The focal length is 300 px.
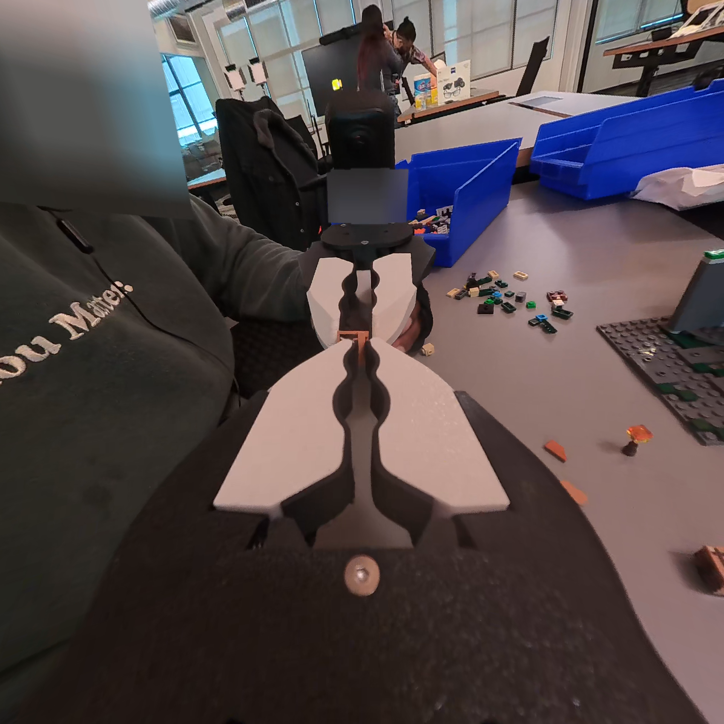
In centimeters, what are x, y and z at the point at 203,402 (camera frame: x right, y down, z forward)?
(-13.7, 3.5, 26.2)

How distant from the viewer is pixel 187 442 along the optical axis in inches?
9.38

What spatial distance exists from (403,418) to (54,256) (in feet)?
0.885

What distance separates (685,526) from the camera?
0.161 meters

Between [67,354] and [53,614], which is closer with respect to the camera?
[53,614]

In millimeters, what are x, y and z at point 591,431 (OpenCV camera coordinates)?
(159, 49, 211)

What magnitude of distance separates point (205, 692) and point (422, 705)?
2.7 centimetres

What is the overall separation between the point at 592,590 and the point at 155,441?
0.251 meters

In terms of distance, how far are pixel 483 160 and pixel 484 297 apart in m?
0.359

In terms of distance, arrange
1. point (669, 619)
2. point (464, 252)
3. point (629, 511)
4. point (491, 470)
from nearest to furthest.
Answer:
point (491, 470)
point (669, 619)
point (629, 511)
point (464, 252)

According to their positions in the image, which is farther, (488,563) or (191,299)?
(191,299)

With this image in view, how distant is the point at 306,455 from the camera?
7.5cm

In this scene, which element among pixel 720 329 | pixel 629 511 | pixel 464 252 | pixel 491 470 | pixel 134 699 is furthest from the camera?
pixel 464 252

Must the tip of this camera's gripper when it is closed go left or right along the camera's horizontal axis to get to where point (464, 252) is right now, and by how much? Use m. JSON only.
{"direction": "right", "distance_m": 0.155}

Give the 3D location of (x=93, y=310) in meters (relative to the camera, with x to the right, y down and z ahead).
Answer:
(-0.184, -0.035, 0.208)

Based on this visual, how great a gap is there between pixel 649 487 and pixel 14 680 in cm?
34.8

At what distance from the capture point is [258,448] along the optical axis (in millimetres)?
76

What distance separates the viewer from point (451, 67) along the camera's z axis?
89.27 inches

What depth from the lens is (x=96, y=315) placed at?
0.685 ft

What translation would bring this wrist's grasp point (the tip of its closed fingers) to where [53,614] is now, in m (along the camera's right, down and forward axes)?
(-0.156, 0.136, 0.009)

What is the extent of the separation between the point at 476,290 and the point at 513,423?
189 mm

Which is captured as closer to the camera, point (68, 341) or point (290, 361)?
point (68, 341)

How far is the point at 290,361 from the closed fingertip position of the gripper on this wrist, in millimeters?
192

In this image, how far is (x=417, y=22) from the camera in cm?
491.6

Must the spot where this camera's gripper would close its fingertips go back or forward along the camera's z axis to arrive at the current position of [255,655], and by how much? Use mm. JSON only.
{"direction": "back", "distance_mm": 103}

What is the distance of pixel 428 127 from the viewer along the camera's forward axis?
4.433ft

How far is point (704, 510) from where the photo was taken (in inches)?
6.48
